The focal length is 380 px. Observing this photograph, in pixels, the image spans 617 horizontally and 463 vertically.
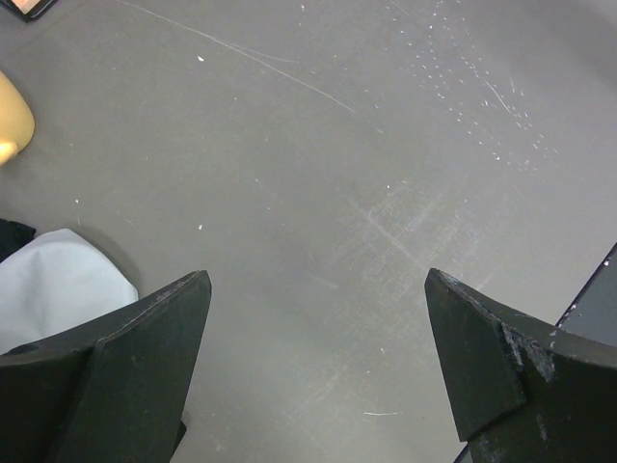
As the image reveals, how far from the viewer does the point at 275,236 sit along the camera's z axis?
0.324 m

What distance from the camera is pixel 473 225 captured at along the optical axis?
0.340 m

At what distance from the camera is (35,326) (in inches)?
10.20

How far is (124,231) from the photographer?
1.034ft

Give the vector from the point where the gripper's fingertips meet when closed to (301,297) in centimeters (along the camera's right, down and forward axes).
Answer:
(-1.1, 3.6, 16.7)

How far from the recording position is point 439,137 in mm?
353

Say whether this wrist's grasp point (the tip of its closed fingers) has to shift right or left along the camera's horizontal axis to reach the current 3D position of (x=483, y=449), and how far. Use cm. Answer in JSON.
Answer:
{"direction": "right", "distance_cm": 4.4}

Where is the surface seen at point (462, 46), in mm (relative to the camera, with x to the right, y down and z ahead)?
(149, -186, 374)

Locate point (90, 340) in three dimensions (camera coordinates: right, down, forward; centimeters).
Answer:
(-4.8, 2.3, 8.0)

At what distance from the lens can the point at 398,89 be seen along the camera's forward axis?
35.9 cm

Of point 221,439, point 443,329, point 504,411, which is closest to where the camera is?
point 504,411

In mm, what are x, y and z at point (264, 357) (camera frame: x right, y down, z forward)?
(-40, 102, 305)

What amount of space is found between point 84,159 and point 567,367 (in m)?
0.366

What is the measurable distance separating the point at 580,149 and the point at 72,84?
18.94 inches

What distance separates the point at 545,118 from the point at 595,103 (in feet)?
0.190

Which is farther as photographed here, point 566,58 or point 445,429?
point 566,58

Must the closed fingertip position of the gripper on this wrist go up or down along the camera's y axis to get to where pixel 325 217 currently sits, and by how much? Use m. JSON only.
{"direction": "up", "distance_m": 0.032}

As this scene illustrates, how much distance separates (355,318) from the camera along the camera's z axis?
317mm

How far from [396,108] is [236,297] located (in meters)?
0.227

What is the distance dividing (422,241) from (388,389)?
0.128m

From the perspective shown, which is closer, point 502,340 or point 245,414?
point 502,340

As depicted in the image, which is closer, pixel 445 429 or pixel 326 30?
pixel 445 429

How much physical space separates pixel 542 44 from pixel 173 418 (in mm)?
458

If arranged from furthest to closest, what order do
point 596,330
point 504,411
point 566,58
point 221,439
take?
point 566,58, point 596,330, point 221,439, point 504,411

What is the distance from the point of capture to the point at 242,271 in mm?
317

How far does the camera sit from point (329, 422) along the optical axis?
11.81 inches

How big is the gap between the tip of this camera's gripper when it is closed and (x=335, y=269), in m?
0.175
